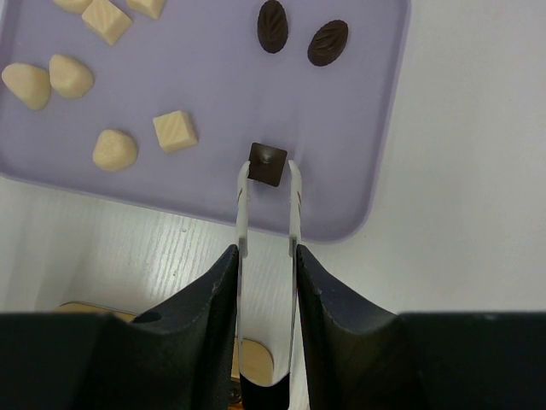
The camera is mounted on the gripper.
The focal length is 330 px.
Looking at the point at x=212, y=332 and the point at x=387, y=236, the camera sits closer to the point at x=212, y=332.
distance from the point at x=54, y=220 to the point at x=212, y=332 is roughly 25.1 centimetres
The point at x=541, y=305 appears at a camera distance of 25.9 centimetres.
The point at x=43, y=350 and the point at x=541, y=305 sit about 33.2 centimetres from each other.
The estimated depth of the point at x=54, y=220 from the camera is 26.7 centimetres.
